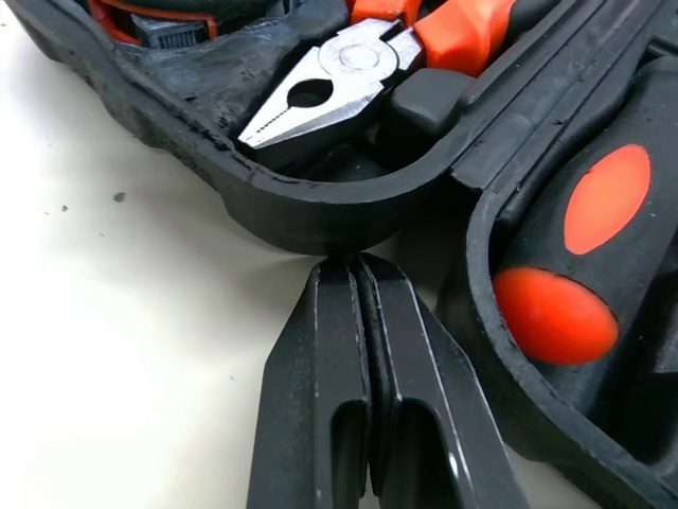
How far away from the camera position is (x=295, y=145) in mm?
86

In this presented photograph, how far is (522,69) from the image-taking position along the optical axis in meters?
0.10

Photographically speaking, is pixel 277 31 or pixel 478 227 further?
pixel 277 31

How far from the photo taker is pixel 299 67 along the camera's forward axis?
0.09 m

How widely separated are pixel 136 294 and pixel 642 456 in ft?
0.34

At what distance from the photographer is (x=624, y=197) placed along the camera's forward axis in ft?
0.27

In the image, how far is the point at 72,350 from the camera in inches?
3.41

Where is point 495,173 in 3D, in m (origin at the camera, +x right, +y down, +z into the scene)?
(0.030, -0.016, 0.080)

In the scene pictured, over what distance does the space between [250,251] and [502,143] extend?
0.06m

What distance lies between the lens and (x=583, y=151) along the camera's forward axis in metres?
0.09

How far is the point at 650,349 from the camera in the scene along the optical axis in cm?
8.2

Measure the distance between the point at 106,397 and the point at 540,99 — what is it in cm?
11.1

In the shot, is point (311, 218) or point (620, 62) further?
point (620, 62)

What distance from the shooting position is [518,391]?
0.06 metres

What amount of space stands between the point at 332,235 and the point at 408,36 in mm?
60

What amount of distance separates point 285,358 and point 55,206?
80mm

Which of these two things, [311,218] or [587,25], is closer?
[311,218]

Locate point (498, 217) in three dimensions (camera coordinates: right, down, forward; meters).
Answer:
(0.030, -0.007, 0.078)

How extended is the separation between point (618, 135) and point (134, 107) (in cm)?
10.5

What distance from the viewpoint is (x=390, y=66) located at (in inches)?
3.79

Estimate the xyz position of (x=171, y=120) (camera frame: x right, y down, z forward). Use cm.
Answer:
(-3.2, -2.6, 7.9)
